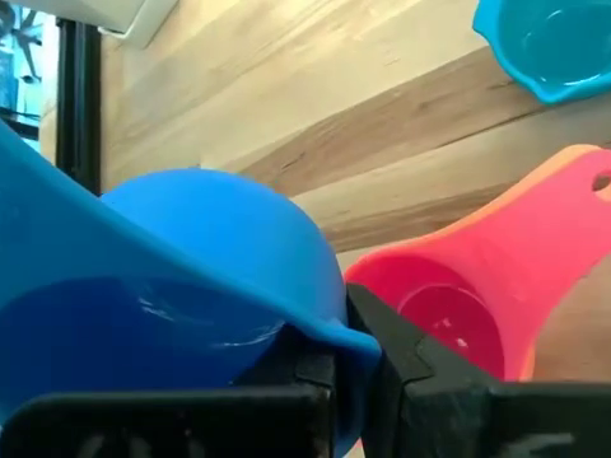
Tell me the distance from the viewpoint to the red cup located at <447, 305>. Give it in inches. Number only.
6.4
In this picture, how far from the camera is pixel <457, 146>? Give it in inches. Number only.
8.3
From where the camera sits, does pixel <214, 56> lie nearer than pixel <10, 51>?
yep
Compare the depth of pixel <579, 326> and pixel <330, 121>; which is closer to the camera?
pixel <579, 326>
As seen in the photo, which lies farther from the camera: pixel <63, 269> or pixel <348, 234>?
pixel <348, 234>
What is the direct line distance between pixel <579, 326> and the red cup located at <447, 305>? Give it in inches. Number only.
2.4
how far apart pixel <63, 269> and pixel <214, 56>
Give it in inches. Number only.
12.5
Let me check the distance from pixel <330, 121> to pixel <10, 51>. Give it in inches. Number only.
124.7
